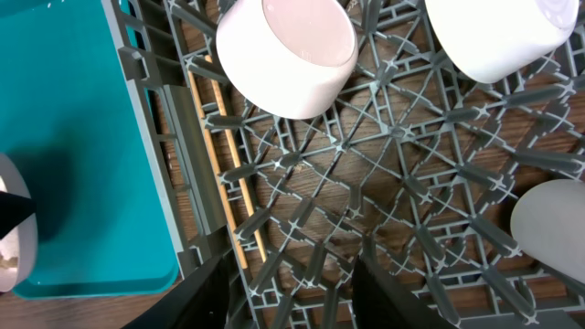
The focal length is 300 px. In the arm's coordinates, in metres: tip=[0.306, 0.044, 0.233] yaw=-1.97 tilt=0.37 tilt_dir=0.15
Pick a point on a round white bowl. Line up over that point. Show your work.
Round white bowl: at (287, 41)
Where the gripper would land: (333, 171)
Error right in the picture ≈ -0.028 m
Error up in the picture ≈ 0.107 m
Picture right, in the arm's axes = (cos(yaw), sin(yaw)) = (cos(-1.97), sin(-1.97)) = (-0.389, -0.921)
Picture up, in the arm's axes = (-sin(yaw), cos(yaw)) = (0.921, -0.389)
Move = error right × picture right + error up × picture up = -0.028 × (-0.389, -0.921) + 0.107 × (0.921, -0.389) = (0.109, -0.016) m
Goal = tip + move = (0.306, 0.044) + (0.109, -0.016) = (0.415, 0.028) m
Distance to move = √(0.109² + (-0.016)²) = 0.110 m
Lined up already (within 0.02 m)? 0.110 ≥ 0.02, so no
